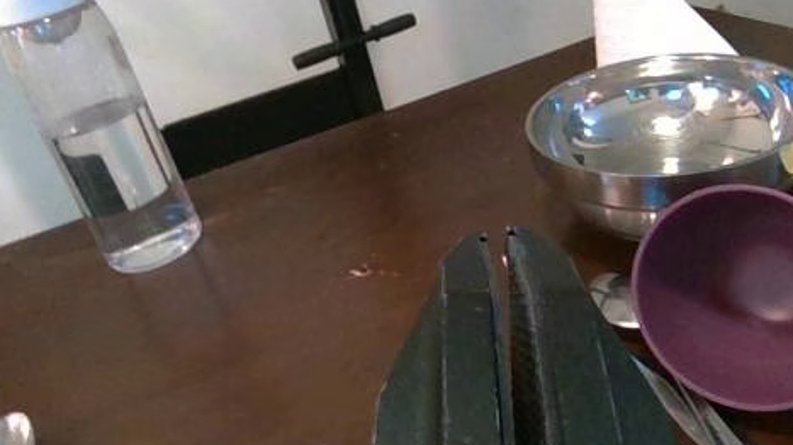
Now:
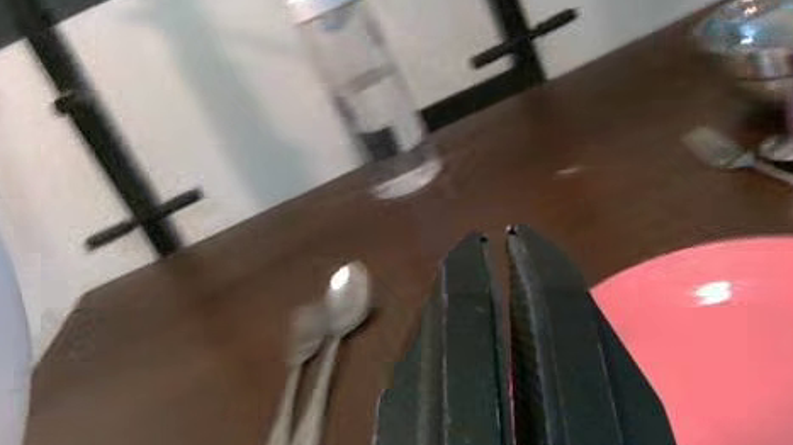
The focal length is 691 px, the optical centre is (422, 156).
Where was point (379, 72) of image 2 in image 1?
[116, 105]
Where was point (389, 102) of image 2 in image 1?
[124, 149]
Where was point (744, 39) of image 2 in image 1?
[584, 130]
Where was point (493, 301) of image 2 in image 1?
on the gripper
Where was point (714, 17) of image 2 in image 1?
[552, 95]
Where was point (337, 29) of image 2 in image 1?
[53, 42]
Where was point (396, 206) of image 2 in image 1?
[136, 286]
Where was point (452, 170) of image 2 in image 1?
[215, 240]
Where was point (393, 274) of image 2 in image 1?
[84, 420]
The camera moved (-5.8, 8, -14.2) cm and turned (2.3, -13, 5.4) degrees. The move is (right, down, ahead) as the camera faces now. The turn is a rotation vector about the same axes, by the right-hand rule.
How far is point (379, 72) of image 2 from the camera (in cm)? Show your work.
In image 1: (116, 105)
Lens distortion: small
Without the rotation = (116, 105) rotated by (-2.3, 13, -5.4) degrees = (287, 155)
Disparity in x = 287 − 379 = -92 px
Pixels from centre = 287 − 422 = -135 px
Depth = (focal length × move right − pixels from centre × move ahead) ÷ disparity = (691 × (-5.8) − (-135) × (-14.2)) ÷ (-92) = (-4007.8 − 1917) ÷ (-92) = -5924.8 ÷ (-92) = 64.4 cm
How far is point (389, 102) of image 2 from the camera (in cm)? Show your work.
In image 1: (124, 149)
Lens distortion: small
Without the rotation = (124, 149) rotated by (-2.3, 13, -5.4) degrees = (298, 196)
Disparity in y = 196 − 102 = 94 px
Pixels from centre = 196 − 156 = 40 px
Depth = (focal length × move down − pixels from centre × move ahead) ÷ disparity = (691 × 8 − 40 × (-14.2)) ÷ 94 = (5528 − (-568)) ÷ 94 = 6096 ÷ 94 = 64.9 cm
